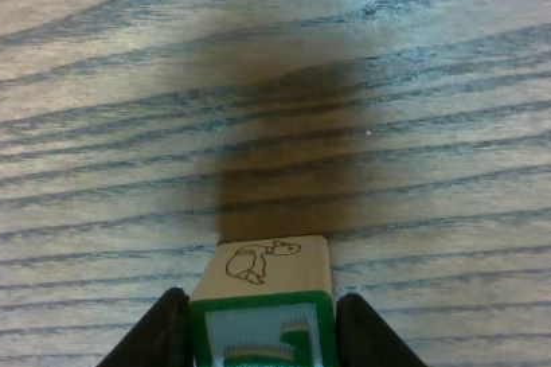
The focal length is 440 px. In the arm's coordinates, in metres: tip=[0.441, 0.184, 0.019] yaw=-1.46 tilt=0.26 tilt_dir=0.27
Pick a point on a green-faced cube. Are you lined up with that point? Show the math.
Green-faced cube: pixel (262, 330)
Where the gripper would land: (274, 314)
Error right in the image ≈ -0.002 m
Error up in the image ≈ 0.002 m
Image right, in the arm's axes = (cos(yaw), sin(yaw)) = (cos(-1.46), sin(-1.46)) = (0.111, -0.994)
Image up, in the arm's axes = (-sin(yaw), cos(yaw)) = (0.994, 0.111)
Move = error right × image right + error up × image up = -0.002 × (0.111, -0.994) + 0.002 × (0.994, 0.111) = (0.002, 0.002) m
New position = tip + move = (0.441, 0.184) + (0.002, 0.002) = (0.443, 0.186) m
Distance to move = √(0.002² + 0.002²) = 0.003 m
Lined up (within 0.02 m)? 0.003 < 0.02, so yes
